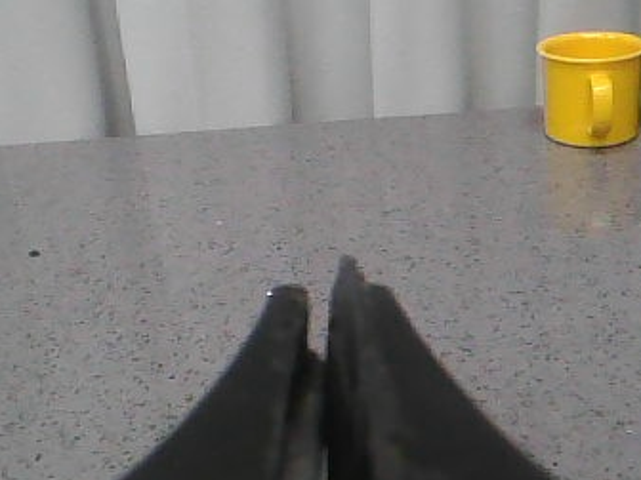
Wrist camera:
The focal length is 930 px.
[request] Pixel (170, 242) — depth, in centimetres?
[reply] 58.8 cm
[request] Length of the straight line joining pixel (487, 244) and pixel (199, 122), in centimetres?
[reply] 31.6 cm
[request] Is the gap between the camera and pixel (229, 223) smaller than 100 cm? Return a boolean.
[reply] true
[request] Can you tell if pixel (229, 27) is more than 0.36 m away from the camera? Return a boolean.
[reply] true
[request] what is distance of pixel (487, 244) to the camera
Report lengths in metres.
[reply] 0.548 m
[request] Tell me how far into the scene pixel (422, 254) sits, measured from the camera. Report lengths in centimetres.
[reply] 54.5 cm
